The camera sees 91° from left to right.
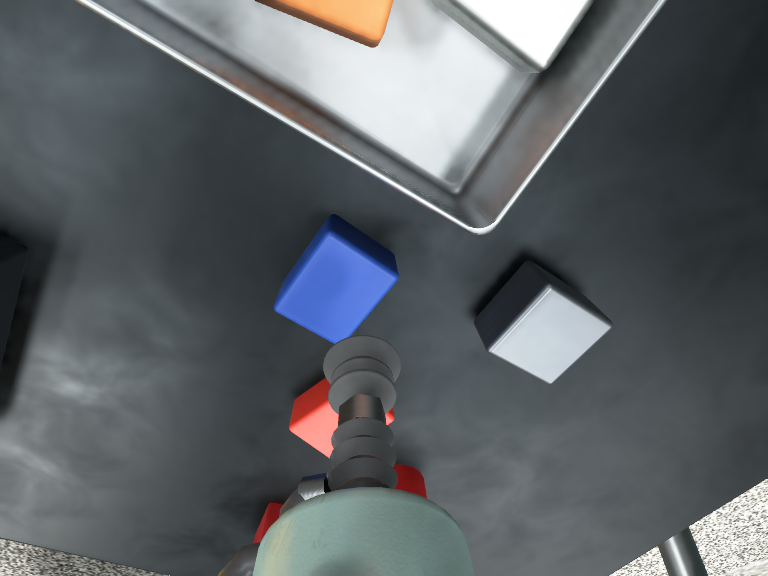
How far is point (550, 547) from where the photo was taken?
1.139ft

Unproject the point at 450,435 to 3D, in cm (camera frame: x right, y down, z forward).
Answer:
(4.7, 10.4, 26.7)

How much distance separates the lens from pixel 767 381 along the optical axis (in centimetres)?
25.9

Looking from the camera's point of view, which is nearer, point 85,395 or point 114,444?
point 85,395

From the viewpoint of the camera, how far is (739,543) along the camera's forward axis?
2.022 m

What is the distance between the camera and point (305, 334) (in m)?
0.219

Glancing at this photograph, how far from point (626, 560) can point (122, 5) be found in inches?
21.07

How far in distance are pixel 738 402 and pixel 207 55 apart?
37.6 cm

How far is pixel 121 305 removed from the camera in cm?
20.3

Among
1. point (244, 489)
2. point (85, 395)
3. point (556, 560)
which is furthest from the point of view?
point (556, 560)

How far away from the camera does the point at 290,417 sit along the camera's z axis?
0.250 meters

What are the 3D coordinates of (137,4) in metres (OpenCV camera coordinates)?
(-0.089, -0.103, 0.137)

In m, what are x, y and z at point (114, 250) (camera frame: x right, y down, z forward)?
(-0.134, -0.019, 0.189)

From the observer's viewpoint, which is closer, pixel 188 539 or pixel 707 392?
pixel 707 392

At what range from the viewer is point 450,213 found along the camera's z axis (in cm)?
13.8

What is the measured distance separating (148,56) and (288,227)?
0.086 meters

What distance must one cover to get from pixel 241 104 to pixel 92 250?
0.106m

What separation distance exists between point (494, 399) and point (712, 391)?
6.02 inches

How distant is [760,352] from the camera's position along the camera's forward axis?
0.246 m

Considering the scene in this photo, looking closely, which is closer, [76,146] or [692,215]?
[76,146]

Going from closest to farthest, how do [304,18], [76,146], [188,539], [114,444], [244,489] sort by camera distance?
[304,18] → [76,146] → [114,444] → [244,489] → [188,539]

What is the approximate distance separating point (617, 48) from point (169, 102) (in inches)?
6.61

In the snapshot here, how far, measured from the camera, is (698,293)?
221 millimetres
